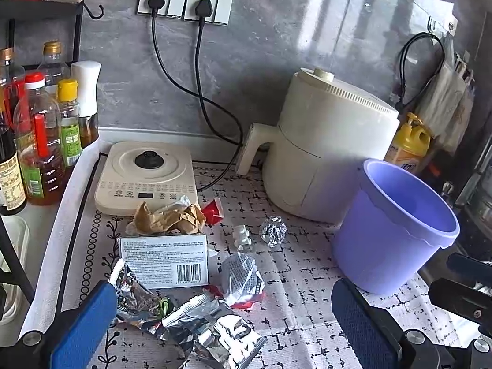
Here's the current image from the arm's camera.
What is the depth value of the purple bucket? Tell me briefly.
Around 30.1cm.
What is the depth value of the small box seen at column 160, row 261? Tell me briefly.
Around 31.1cm.
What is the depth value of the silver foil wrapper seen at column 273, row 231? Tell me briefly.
Around 41.4cm.
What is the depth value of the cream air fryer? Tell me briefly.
Around 39.0cm.
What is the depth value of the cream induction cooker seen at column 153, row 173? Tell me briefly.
Around 48.0cm.
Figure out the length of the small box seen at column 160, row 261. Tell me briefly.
It measures roughly 9.7cm.
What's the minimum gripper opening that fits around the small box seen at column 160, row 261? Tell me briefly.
About 6.3cm across.
